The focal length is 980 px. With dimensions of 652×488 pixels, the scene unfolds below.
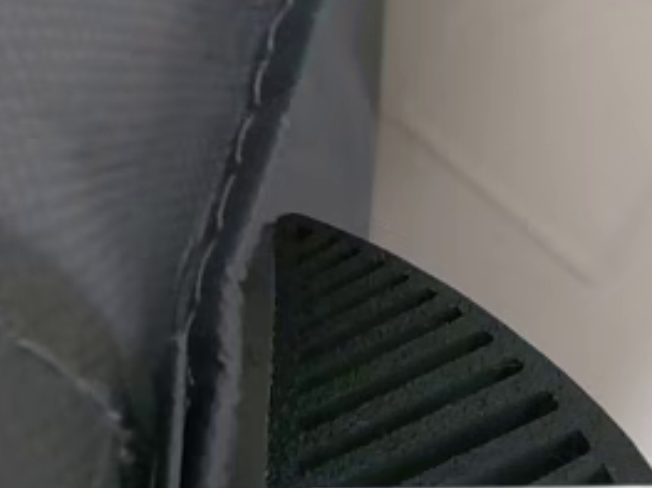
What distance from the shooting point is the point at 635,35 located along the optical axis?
0.532 feet

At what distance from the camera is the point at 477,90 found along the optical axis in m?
0.185

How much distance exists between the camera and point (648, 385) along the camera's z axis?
149 mm

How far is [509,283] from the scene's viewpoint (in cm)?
17.1

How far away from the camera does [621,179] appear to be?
0.159 metres

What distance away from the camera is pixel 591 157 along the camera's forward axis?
0.164m
